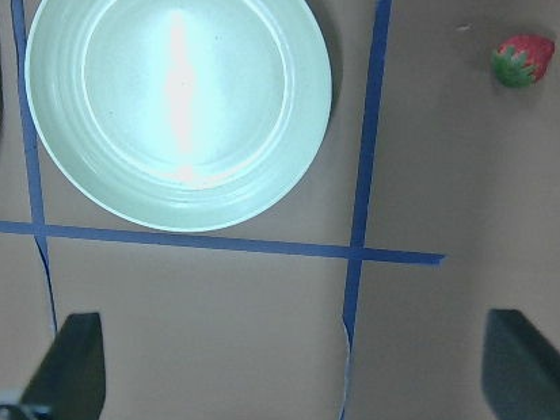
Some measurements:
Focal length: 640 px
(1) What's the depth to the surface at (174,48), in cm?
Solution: Approximately 40.3 centimeters.
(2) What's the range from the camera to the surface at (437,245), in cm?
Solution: 45.9 centimeters or so.
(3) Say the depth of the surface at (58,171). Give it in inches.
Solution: Roughly 17.8 inches.
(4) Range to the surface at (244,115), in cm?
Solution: Around 41.9 centimeters.
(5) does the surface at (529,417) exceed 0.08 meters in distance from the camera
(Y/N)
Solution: Y
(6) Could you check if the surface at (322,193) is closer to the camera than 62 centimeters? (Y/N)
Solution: Y
